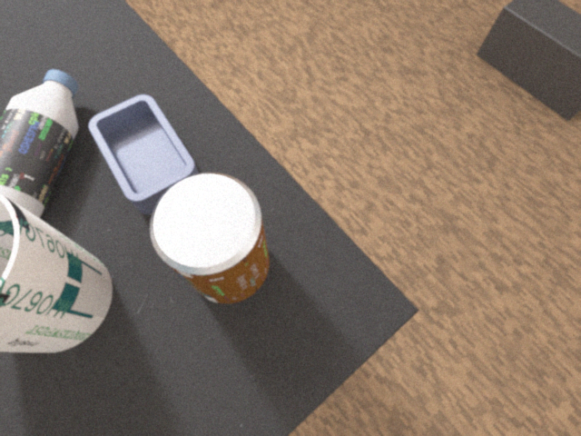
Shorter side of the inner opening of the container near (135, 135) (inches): 2.2in
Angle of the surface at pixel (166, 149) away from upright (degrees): 90 degrees
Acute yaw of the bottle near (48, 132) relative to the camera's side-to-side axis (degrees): 83 degrees
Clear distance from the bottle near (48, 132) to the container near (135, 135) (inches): 0.7in
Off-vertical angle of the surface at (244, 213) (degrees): 90 degrees
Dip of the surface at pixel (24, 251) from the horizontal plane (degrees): 89 degrees
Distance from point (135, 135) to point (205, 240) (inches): 8.5in
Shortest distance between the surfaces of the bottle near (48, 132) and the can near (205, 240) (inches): 5.6in
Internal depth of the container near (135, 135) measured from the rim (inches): 1.0in
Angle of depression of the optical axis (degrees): 67 degrees
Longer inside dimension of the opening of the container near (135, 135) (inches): 3.9in
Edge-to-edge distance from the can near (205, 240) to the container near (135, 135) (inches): 1.9in
